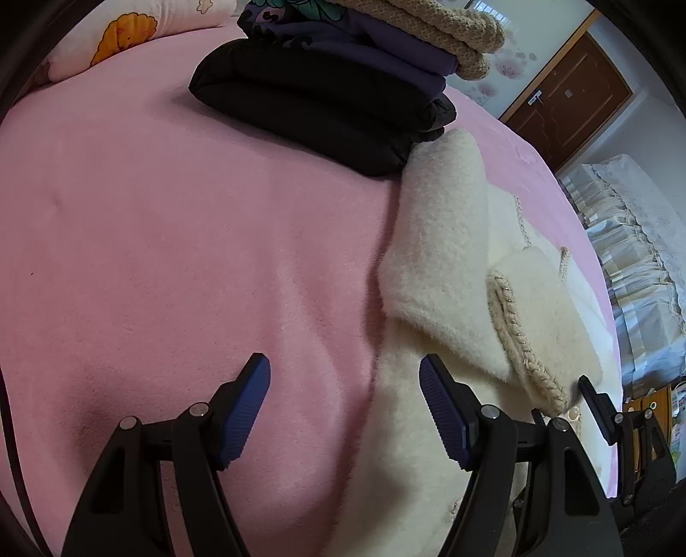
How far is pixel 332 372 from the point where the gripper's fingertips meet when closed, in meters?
0.017

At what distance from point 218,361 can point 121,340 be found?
0.060 m

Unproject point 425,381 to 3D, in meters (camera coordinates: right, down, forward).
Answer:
(0.038, 0.039, 0.108)

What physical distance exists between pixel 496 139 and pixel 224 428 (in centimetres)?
90.2

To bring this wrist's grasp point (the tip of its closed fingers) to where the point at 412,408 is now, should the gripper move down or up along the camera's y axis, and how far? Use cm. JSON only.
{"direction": "down", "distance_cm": 3.0}

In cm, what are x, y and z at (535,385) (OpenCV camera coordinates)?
(14.5, 6.9, 14.9)

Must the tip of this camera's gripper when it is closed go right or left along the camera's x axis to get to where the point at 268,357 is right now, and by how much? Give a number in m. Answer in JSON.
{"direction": "left", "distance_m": 0.038}

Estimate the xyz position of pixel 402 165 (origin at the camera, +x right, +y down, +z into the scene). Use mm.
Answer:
(61, -125, 233)

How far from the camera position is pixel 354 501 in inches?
4.20

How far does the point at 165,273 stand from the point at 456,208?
0.192 m

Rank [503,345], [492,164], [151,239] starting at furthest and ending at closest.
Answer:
1. [492,164]
2. [503,345]
3. [151,239]

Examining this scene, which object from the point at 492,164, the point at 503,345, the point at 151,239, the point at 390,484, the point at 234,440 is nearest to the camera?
the point at 234,440

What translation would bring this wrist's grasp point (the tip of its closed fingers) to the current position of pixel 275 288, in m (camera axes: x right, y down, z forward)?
(-0.037, -0.038, 0.023)

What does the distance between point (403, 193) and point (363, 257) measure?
7.3 cm

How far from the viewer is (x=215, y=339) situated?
0.422ft

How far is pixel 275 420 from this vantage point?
0.122 m

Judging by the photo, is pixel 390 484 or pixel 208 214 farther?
pixel 208 214

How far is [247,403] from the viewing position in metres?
0.086

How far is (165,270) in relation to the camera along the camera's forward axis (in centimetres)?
13.2

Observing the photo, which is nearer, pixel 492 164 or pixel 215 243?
pixel 215 243

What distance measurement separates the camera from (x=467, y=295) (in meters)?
0.147

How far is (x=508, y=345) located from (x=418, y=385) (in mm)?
79

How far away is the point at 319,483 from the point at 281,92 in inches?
11.92

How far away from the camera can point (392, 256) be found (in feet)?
0.551

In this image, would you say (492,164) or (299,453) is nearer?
(299,453)

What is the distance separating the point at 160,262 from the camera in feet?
0.434

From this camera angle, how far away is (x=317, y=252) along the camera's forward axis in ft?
0.577
